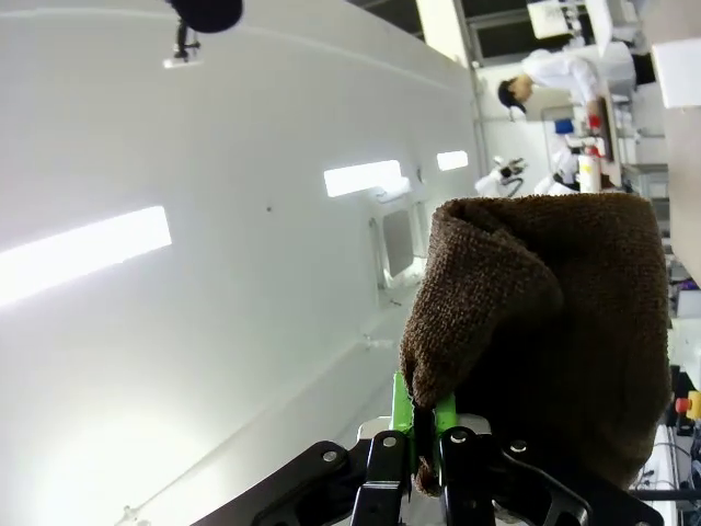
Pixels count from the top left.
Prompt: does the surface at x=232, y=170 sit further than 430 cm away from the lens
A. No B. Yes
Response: A. No

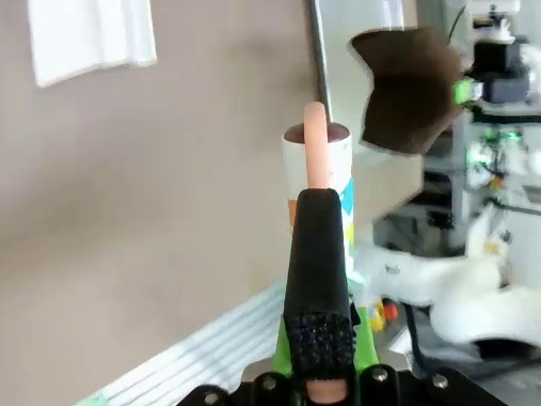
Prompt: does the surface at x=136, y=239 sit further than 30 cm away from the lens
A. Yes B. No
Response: A. Yes

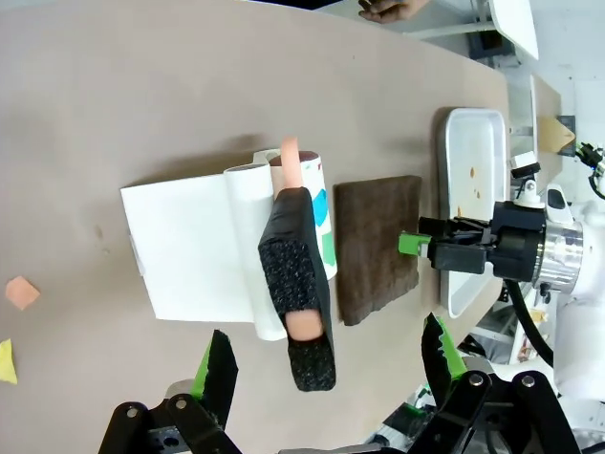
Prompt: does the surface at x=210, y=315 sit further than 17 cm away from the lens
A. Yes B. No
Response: A. Yes

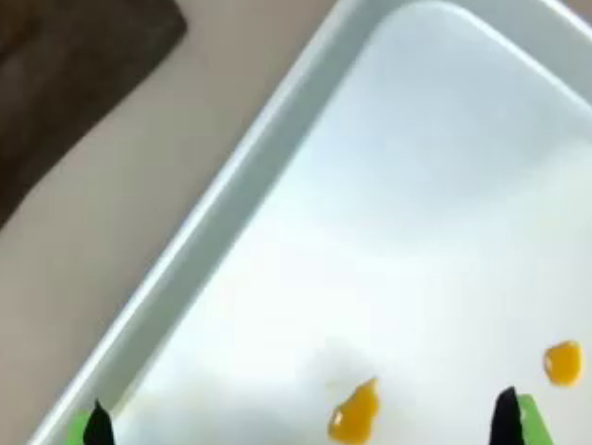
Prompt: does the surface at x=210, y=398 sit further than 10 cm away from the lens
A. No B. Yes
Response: B. Yes

